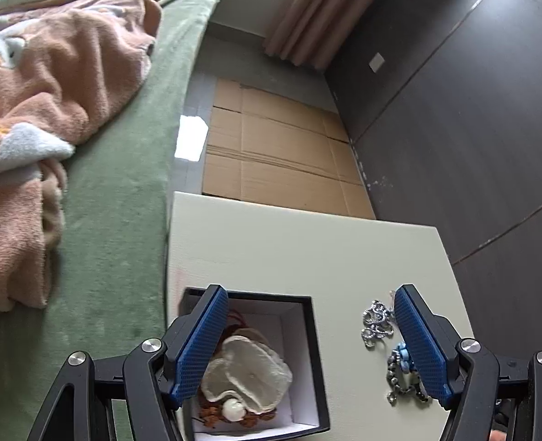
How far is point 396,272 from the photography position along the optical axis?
366mm

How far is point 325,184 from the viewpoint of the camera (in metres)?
1.10

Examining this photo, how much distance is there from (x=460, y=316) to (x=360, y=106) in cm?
118.6

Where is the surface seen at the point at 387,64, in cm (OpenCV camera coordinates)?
(53.0, -74.1, 110.7)

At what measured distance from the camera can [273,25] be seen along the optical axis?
51.81 inches

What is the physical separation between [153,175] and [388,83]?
1177 millimetres

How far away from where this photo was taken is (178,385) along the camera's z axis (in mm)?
67

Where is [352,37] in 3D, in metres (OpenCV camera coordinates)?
(0.455, -1.109, 1.396)

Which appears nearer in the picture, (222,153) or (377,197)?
(222,153)

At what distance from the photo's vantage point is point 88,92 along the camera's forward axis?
0.27 meters

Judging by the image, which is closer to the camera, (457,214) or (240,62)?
(457,214)

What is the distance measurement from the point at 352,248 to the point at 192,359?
309mm

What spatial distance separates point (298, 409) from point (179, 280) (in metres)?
0.16

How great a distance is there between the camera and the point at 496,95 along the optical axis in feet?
1.99

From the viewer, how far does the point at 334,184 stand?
1119 millimetres

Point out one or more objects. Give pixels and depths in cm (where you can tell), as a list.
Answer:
- blue braided bracelet (402,356)
- pink blanket (24,101)
- silver chain (376,324)
- green sheet (124,193): 27.1 cm
- dark wall (514,101): 54.7 cm
- cream table (308,253): 32.8 cm

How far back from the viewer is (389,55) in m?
1.09

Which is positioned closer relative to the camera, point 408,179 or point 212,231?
point 212,231
